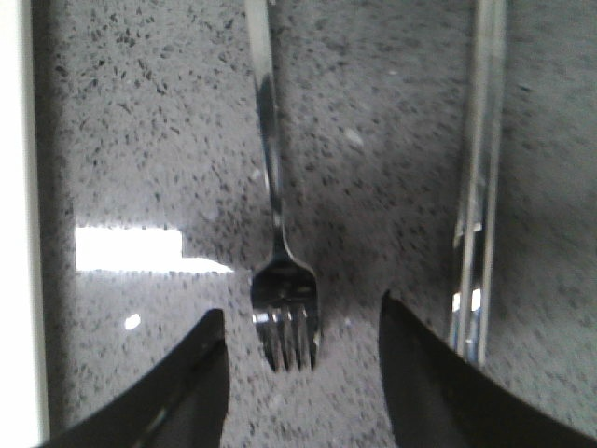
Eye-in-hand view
Q: How far from the camera would you say the silver fork at <280, 280> is? I need it in millimeters. Number only.
A: 168
Q: how far between the surface at <62, 84> and the silver fork at <280, 280>
I need it in millimeters. Number only.
A: 104
Q: What depth does the camera see the surface at <248, 320> at? I need it in millimeters. Number only.
A: 175
Q: What is the distance between the camera and the surface at <327, 329>? I need it in millimeters. Number only.
A: 176
Q: Find the distance between the surface at <542, 34> and the camera. I need it in millimeters. Number only.
A: 159
Q: i need the depth for the surface at <62, 84>
I need it in millimeters. Number only.
A: 163
Q: How far from the camera would you say the surface at <56, 270> is? I need it in millimeters. Number only.
A: 173
Q: Depth to the surface at <361, 225>, please. I need it in millimeters. Number only.
A: 170
